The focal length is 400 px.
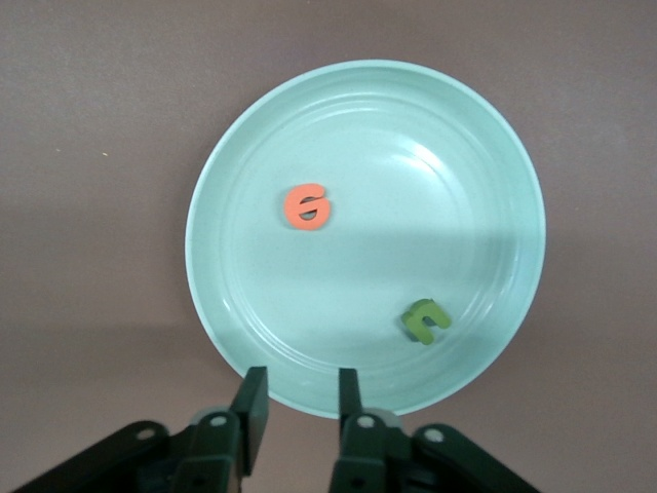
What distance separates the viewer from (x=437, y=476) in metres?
0.10

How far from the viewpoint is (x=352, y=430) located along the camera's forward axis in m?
0.11

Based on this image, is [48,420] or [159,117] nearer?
[159,117]

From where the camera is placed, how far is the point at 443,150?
8.88 inches

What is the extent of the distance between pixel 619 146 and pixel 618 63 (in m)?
0.05

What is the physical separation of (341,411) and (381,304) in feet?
0.40

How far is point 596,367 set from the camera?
27.6cm

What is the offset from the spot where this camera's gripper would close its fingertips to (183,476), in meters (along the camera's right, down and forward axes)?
(-0.023, -0.008, -0.074)

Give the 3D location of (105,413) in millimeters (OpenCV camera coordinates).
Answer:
(-139, 102, 242)

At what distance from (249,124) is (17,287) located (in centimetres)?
16.2

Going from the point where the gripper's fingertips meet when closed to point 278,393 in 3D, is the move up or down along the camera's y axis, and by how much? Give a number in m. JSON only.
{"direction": "down", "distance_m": 0.024}

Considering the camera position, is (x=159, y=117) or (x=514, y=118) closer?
(x=159, y=117)

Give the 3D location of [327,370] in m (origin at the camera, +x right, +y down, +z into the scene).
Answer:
(-0.002, 0.074, 0.242)

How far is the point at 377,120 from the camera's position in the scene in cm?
21.9

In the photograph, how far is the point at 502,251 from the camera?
0.780 feet

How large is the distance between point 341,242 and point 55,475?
165 millimetres

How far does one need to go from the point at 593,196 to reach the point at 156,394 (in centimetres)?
30.3

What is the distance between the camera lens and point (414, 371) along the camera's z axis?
0.25 meters

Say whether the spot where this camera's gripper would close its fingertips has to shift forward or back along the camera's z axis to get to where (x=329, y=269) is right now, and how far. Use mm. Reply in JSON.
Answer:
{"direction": "forward", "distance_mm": 71}

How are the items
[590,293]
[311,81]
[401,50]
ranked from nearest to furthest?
[311,81]
[401,50]
[590,293]

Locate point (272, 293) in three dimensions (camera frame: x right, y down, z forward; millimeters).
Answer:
(-34, 26, 232)

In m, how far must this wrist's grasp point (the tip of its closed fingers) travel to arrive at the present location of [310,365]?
0.08

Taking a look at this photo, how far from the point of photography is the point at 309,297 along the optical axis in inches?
9.29

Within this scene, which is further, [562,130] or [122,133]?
[562,130]

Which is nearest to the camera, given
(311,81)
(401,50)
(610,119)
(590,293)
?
(311,81)

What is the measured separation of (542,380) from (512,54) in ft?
0.70

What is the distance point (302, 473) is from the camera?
0.871ft
